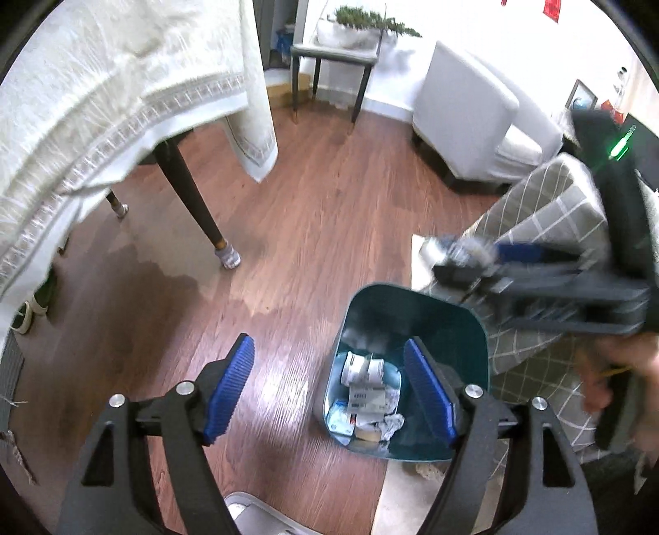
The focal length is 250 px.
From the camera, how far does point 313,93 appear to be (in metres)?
1.334

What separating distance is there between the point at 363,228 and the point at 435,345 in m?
0.462

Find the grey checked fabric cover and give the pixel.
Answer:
(548,206)

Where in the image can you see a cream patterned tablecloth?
(102, 82)

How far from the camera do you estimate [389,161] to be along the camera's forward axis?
105.4 cm

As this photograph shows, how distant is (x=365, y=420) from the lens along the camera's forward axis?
1.481ft

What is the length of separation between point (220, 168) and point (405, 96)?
1.230 metres

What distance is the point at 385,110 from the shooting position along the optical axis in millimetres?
1377

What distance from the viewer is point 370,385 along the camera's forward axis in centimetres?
48.0

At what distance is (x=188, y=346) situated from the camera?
1.677 feet

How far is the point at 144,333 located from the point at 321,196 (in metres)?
0.696

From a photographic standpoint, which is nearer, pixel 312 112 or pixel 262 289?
pixel 262 289

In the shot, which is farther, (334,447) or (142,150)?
(334,447)

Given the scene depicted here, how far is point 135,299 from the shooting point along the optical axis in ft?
1.780

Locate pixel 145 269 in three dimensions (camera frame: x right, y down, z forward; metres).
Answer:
(-0.529, -0.009, 0.596)

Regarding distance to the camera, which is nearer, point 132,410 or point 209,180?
point 132,410

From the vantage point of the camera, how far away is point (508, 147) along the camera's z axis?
0.748 metres

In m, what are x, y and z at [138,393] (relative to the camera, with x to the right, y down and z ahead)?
(-0.445, 0.284, 0.420)

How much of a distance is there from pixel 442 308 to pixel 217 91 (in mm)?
420
